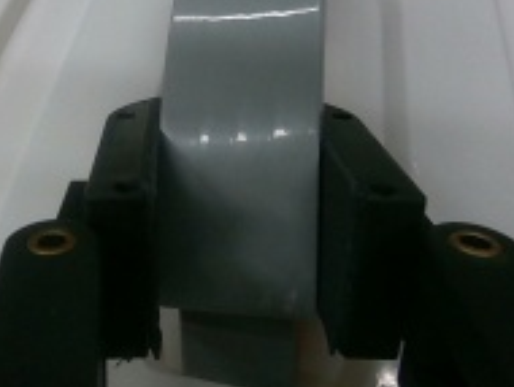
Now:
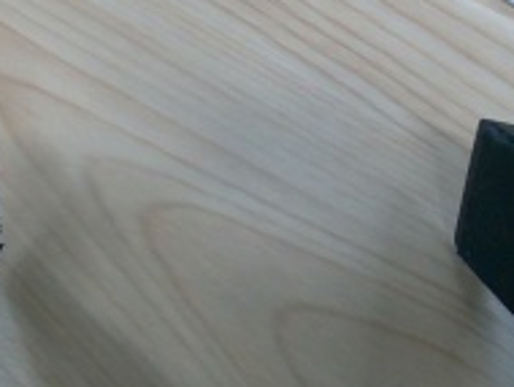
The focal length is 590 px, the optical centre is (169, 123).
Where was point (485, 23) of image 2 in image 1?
out of view
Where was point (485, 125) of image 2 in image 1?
on the gripper
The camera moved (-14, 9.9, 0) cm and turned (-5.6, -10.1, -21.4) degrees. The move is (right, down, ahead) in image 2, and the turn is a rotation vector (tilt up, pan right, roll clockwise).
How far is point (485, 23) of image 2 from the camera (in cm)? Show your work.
In image 1: out of view, so can't triangulate
Depth ≈ 12.5 cm
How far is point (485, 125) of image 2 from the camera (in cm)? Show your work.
In image 1: it moves with the camera, so can't triangulate
Depth ≈ 8.4 cm
